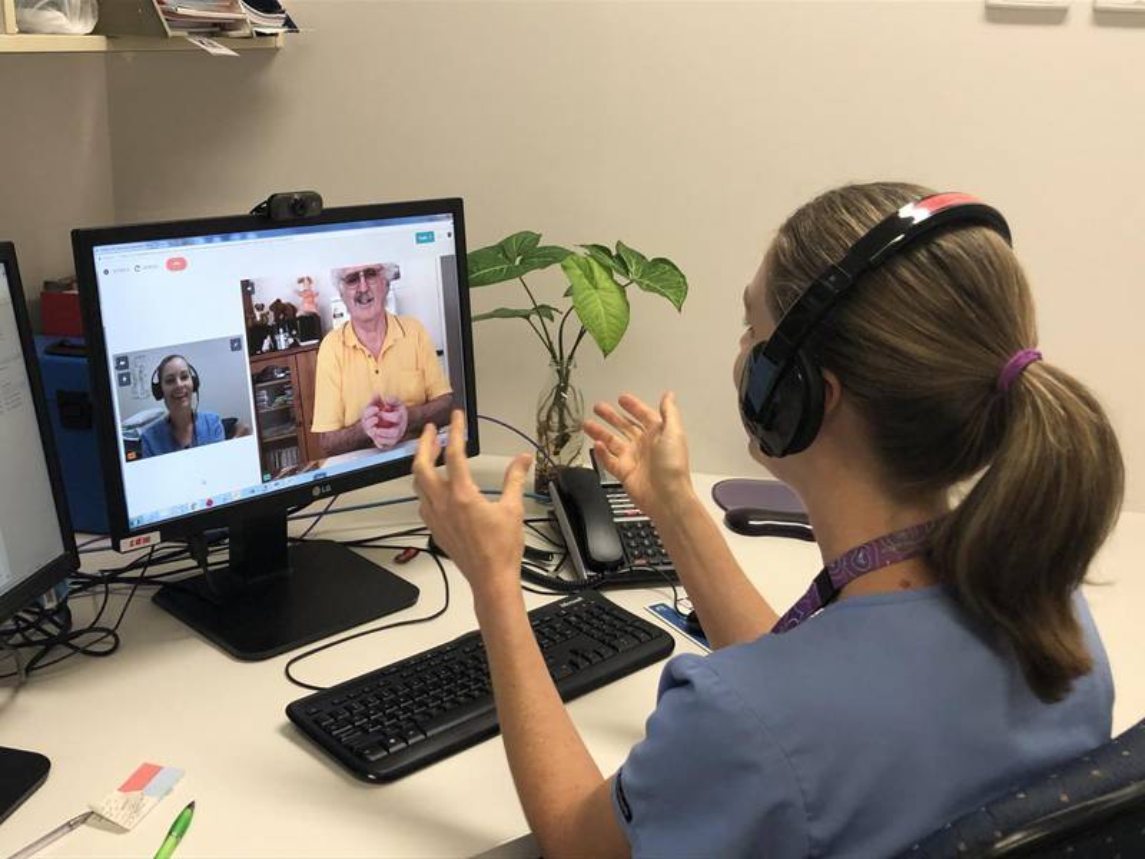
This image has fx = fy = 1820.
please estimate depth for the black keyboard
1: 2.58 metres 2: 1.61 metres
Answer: 2
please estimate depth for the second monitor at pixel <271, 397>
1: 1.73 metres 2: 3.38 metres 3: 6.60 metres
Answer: 1
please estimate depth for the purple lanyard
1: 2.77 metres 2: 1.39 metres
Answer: 2
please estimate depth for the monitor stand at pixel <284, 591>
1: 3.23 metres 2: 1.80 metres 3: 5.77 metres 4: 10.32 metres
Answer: 2
